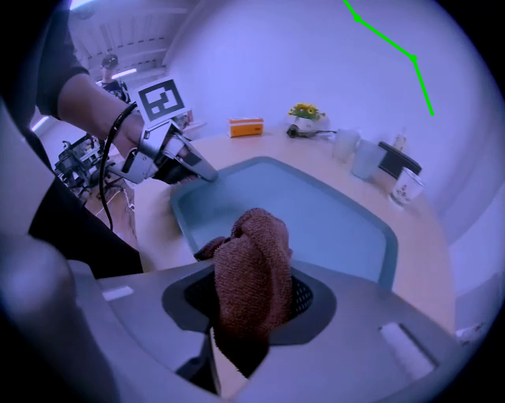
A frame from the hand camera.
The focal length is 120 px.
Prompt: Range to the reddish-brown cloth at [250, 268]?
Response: approx. 76 mm

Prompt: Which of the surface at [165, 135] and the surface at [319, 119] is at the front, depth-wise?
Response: the surface at [165, 135]

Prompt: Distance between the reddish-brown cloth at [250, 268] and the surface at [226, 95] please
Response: approx. 1702 mm

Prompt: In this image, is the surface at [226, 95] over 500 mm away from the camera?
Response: yes

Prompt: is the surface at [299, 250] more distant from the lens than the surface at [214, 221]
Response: no

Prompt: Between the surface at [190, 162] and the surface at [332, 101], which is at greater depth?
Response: the surface at [332, 101]

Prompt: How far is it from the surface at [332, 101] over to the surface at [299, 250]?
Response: approx. 911 mm

